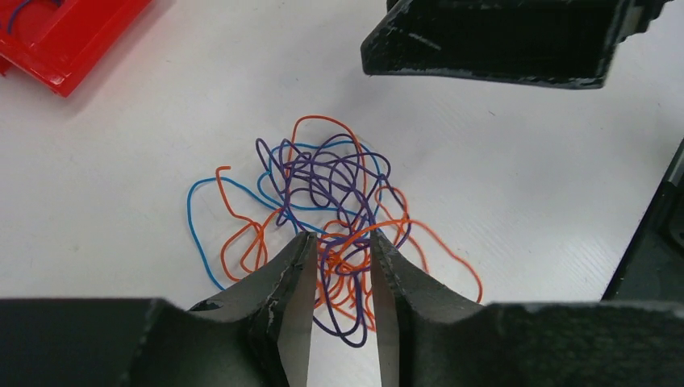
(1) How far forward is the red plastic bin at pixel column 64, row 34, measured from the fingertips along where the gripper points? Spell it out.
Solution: twelve centimetres
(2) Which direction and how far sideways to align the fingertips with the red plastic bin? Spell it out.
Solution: left: sixteen centimetres
